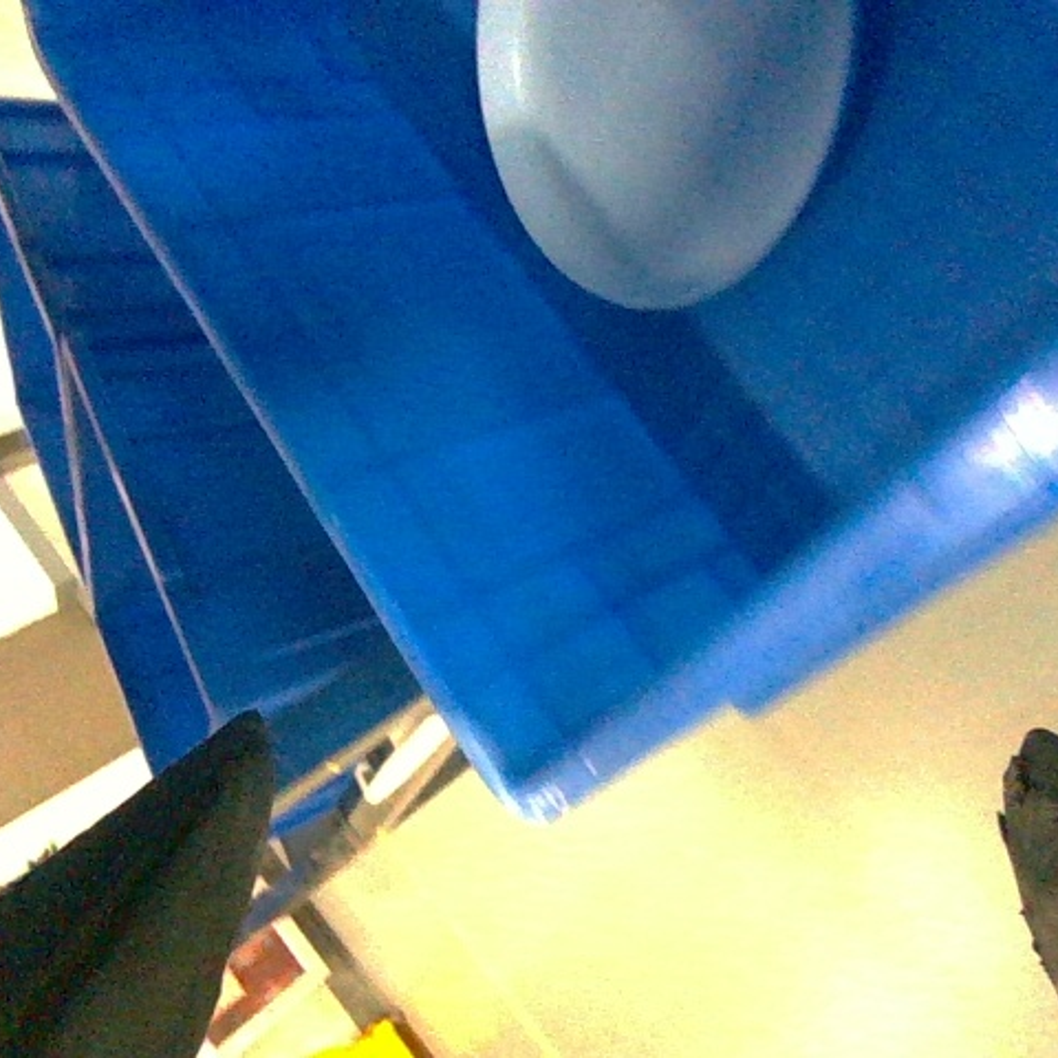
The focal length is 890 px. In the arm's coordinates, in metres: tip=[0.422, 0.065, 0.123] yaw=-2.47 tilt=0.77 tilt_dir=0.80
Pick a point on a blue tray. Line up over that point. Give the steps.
Blue tray: pixel (618, 523)
Going straight down, the gripper lands at: (984, 458)
Gap right in the picture ≈ -0.157 m
Gap up in the picture ≈ -0.128 m
Picture right, in the arm's axes = (cos(yaw), sin(yaw)) = (cos(-2.47), sin(-2.47)) = (-0.783, -0.622)
Picture up, in the arm's axes = (-sin(yaw), cos(yaw)) = (0.622, -0.783)
Move = gap right × picture right + gap up × picture up = -0.157 × (-0.783, -0.622) + (-0.128) × (0.622, -0.783) = (0.043, 0.198) m
New position = tip + move = (0.422, 0.065) + (0.043, 0.198) = (0.465, 0.263) m
Distance to move = √(0.043² + 0.198²) = 0.203 m
Lined up already (within 0.02 m)? 0.203 ≥ 0.02, so no
